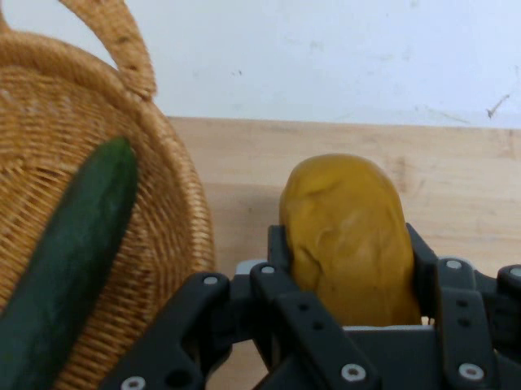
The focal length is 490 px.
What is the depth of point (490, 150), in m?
0.287
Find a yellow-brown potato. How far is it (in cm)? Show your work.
Location: (348, 236)
Edge pixels: (292, 255), (407, 232)
Span in pixels = sqrt((407 - 292)^2 + (255 - 232)^2) = 117 px
Physical span: about 4.0 cm
Depth = focal length * physical span / span in pixels = 490 * 4.0 / 117 = 16.8 cm
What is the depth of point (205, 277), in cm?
14.5
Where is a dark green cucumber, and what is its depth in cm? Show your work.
Location: (70, 260)
Edge pixels: (35, 250), (103, 284)
Span in pixels = sqrt((103 - 35)^2 + (284 - 250)^2) = 76 px
Physical span: about 3.6 cm
Depth = focal length * physical span / span in pixels = 490 * 3.6 / 76 = 23.2 cm
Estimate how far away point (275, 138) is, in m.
0.300
